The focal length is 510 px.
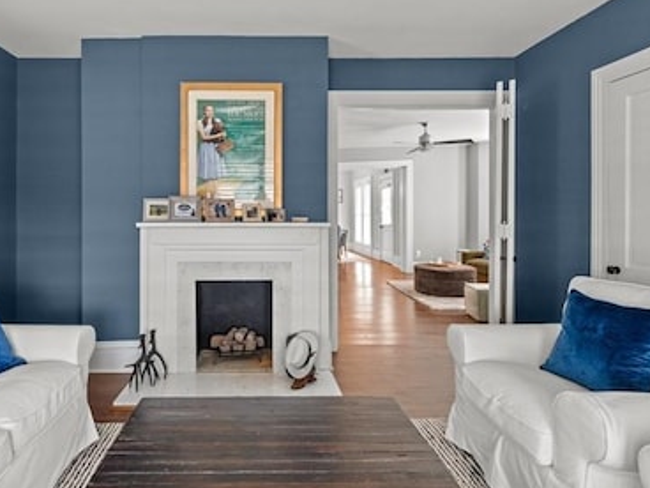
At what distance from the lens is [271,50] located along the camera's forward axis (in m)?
3.84

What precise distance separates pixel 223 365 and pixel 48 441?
5.97 feet

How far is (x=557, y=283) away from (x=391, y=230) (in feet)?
24.8

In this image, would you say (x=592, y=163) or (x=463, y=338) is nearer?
(x=463, y=338)

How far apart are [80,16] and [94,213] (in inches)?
58.5

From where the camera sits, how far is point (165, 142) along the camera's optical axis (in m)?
3.84

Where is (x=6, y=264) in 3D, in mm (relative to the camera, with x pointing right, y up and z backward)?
(-2718, -175, -4054)

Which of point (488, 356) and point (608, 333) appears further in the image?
point (488, 356)

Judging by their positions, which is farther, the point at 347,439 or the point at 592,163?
the point at 592,163

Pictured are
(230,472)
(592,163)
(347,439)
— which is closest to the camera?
(230,472)

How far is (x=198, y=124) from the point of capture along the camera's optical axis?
380 cm

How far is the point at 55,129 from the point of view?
4256 mm

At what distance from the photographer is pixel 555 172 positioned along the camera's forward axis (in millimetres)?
4103

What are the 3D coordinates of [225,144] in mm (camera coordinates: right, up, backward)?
(-780, 772, -3834)

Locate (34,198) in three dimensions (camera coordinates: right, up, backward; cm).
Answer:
(-260, 40, -425)

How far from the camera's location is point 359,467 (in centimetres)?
228

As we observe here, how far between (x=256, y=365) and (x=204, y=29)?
2.57m

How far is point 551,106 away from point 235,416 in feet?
10.6

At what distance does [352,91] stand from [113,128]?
2.05m

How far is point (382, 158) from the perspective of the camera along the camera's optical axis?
10.3m

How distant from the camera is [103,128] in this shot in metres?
3.89

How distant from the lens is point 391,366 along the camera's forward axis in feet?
13.9

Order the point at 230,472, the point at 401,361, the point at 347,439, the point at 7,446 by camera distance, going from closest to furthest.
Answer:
the point at 7,446
the point at 230,472
the point at 347,439
the point at 401,361
